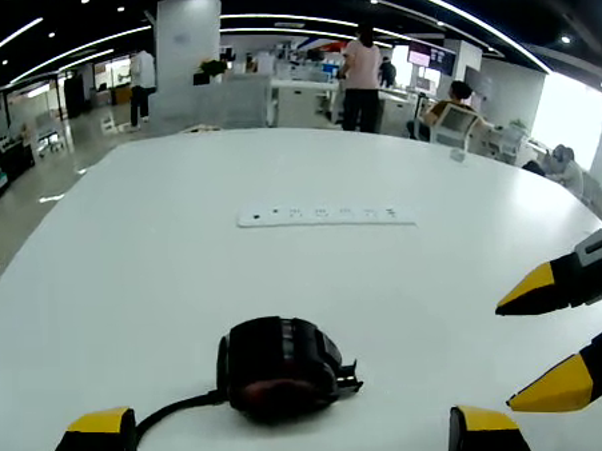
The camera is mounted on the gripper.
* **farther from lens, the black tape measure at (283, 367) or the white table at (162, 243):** The white table
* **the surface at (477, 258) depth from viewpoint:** 408 mm
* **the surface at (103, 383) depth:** 191 mm
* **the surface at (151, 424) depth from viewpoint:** 168 mm
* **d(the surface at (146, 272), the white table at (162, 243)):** 63 mm
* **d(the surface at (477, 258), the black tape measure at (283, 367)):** 398 mm
